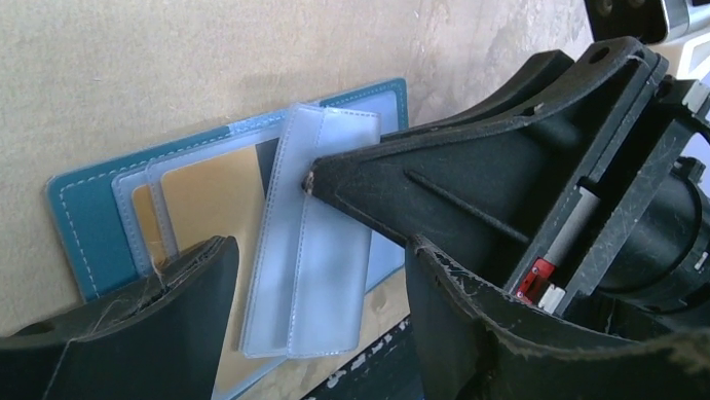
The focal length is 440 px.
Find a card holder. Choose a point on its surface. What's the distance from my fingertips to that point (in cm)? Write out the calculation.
Where the fingertips would meet: at (318, 245), depth ≈ 14.8 cm
Card holder: at (303, 320), depth ≈ 17.1 cm
Forward = object depth − fingertip depth = 17.1 − 14.8 = 2.3 cm
Right of the fingertips ≈ -0.7 cm
Down from the fingertips ≈ 3.3 cm
Distance = √(forward² + right² + down²) = √(2.3² + (-0.7)² + 3.3²) = 4.1 cm
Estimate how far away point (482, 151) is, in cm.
15.5
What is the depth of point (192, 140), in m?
0.150
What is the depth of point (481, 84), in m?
0.306
